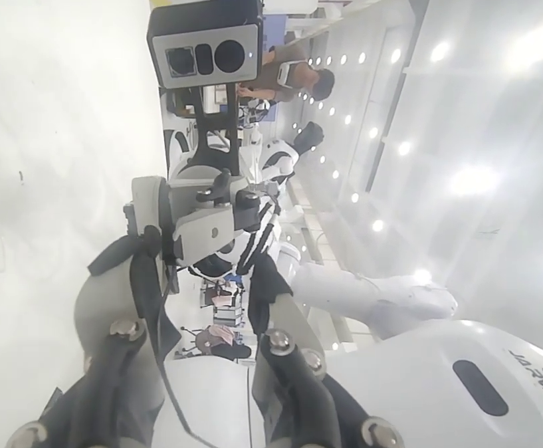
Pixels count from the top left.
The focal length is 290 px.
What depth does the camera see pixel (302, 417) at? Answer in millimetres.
Estimated at 67 mm.

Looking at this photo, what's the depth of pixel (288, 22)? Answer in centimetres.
About 617.2 cm from the camera.

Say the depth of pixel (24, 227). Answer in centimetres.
Depth: 23.5 cm.

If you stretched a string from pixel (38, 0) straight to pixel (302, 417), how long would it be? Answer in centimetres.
roughly 40.0 cm

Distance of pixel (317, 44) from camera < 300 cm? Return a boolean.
false

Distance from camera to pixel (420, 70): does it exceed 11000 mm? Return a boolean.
false

